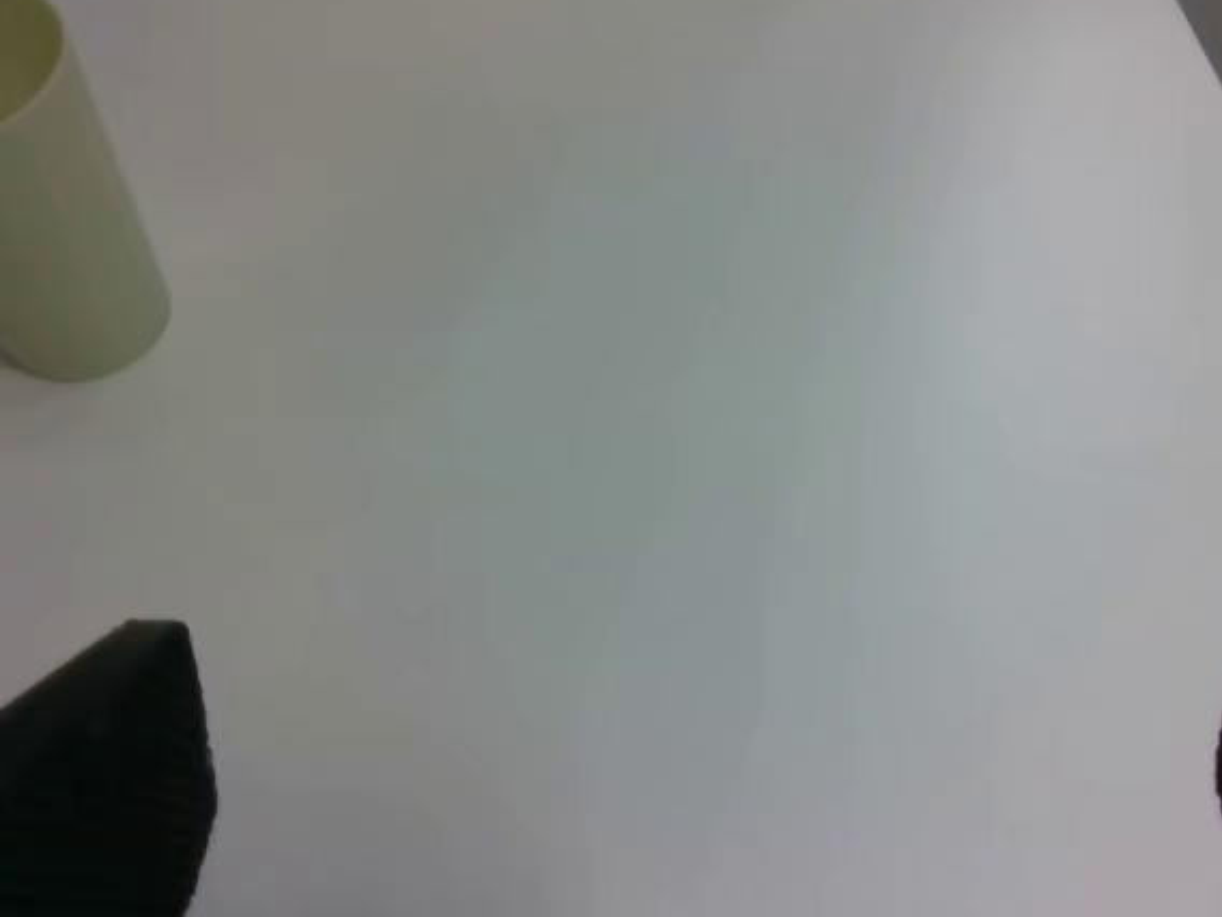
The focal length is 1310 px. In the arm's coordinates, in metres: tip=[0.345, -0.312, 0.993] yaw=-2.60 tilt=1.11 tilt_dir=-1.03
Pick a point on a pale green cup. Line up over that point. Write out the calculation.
Pale green cup: pixel (65, 229)
Going straight down, the gripper lands: below the image
Error right in the image ≈ -0.176 m
Error up in the image ≈ 0.238 m
Image right, in the arm's axes = (cos(yaw), sin(yaw)) = (cos(-2.60), sin(-2.60)) = (-0.857, -0.516)
Image up, in the arm's axes = (-sin(yaw), cos(yaw)) = (0.516, -0.857)
Move = error right × image right + error up × image up = -0.176 × (-0.857, -0.516) + 0.238 × (0.516, -0.857) = (0.274, -0.113) m
Target = tip + move = (0.345, -0.312) + (0.274, -0.113) = (0.619, -0.425) m
Distance to move = √(0.274² + (-0.113)²) = 0.296 m
Lined up before moving (within 0.02 m)? 0.296 ≥ 0.02, so no
